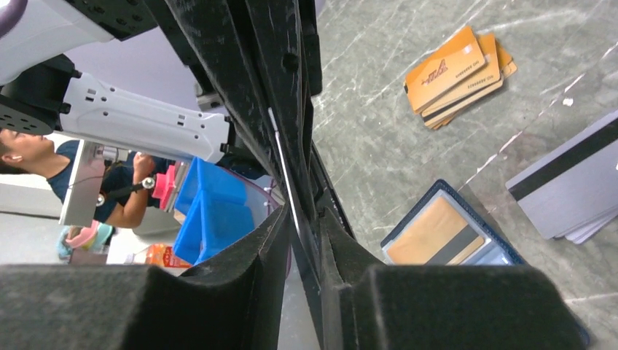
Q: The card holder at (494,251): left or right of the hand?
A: right
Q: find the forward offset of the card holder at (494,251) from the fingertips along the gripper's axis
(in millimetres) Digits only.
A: 36
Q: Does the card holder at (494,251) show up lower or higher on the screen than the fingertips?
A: lower
